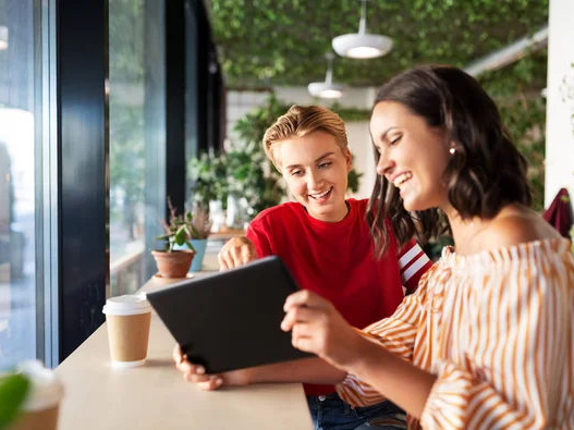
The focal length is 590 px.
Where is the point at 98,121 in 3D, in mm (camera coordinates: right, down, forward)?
(-562, -280, 1757)

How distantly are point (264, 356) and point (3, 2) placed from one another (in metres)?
0.99

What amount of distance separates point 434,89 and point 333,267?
66 centimetres

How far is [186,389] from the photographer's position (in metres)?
1.13

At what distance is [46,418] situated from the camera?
652 millimetres

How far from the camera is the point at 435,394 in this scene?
3.09 feet

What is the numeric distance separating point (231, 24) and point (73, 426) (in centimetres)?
622

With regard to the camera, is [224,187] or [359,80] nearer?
[224,187]

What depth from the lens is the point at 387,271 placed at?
1.58 m

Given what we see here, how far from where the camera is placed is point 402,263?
1635 mm

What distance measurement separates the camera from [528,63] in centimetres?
727

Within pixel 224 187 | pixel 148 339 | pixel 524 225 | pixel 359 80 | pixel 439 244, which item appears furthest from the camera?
pixel 359 80

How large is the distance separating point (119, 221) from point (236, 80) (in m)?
7.93

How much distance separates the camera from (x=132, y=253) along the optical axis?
9.67ft

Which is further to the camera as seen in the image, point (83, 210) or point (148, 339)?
point (83, 210)

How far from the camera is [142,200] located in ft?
10.8

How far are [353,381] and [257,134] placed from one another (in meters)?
3.84

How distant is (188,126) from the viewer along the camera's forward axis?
5.34m

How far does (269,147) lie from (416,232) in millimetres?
476

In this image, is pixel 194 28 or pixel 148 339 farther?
pixel 194 28

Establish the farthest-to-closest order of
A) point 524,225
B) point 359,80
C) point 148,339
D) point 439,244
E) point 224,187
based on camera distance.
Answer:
point 359,80 > point 439,244 > point 224,187 > point 148,339 > point 524,225

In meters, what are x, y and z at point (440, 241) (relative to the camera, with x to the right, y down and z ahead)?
(1.43, 0.24, 5.43)

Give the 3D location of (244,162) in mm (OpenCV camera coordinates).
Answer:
(-330, -407, 4564)
